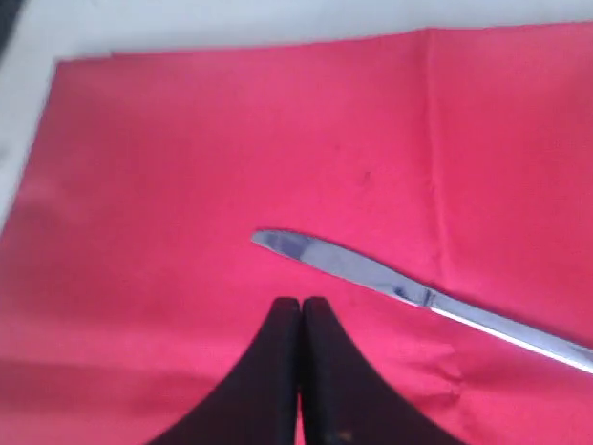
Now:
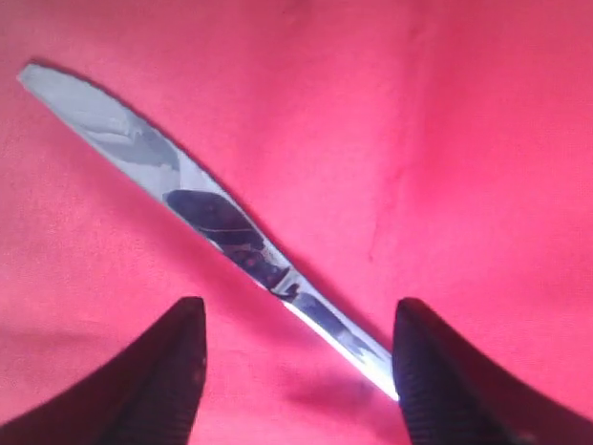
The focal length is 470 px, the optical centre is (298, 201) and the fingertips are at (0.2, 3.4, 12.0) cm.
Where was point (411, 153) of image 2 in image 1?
[444, 239]
